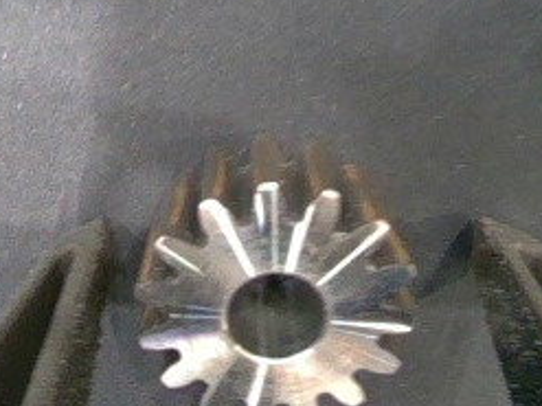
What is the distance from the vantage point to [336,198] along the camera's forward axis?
0.332ft

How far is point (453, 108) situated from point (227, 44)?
0.038 m

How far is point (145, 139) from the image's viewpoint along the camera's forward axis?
0.119 meters

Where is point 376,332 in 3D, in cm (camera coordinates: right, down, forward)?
(1.5, 1.9, 10.5)

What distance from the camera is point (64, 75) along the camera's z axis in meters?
0.114

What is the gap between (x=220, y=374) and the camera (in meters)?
0.104

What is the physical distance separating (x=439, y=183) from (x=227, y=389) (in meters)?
0.051

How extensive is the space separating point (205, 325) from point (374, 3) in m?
0.055

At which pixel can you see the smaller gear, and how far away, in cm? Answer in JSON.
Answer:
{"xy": [268, 297], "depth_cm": 10.6}

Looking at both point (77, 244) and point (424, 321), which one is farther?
point (424, 321)

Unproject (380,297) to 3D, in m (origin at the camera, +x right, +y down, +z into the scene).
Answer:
(0.016, 0.014, 0.103)

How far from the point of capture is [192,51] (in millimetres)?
114

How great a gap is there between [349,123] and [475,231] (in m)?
0.029

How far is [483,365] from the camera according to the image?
0.140m

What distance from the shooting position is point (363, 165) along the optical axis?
0.403 feet

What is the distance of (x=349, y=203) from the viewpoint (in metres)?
0.108
